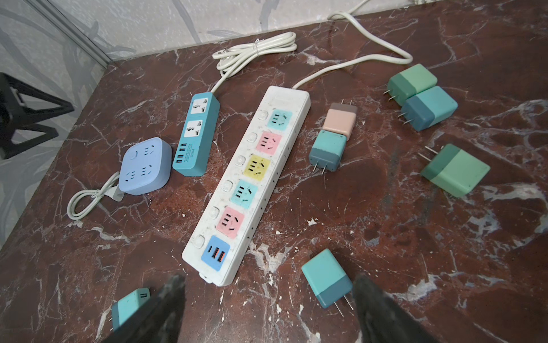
Question: Is the teal plug @ (330, 282) offset to the right relative to the end effector? Answer in JSON.
Answer: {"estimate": true}

Question: Does the straight-line distance between the gripper's fingertips and the white power strip @ (217, 244) exceed 30 centimetres? Answer in JSON.
Answer: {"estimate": false}

